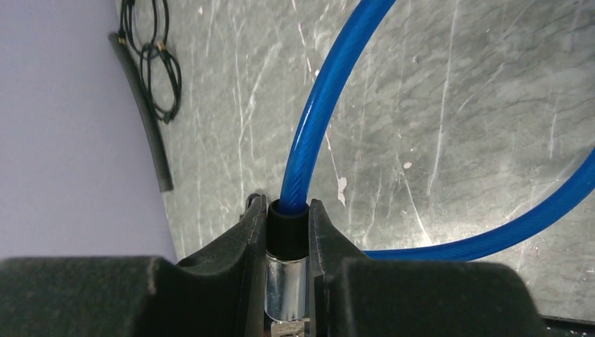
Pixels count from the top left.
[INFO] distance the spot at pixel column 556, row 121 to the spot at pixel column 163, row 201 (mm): 723
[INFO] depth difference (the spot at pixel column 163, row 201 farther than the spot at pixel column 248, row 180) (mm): 255
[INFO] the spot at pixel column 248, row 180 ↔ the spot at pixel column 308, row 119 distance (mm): 353
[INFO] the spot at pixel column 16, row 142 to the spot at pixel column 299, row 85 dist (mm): 559
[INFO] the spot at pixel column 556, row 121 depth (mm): 208
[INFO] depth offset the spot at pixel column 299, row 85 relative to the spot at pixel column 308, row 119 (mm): 241
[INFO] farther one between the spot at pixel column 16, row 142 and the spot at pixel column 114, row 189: spot at pixel column 114, row 189
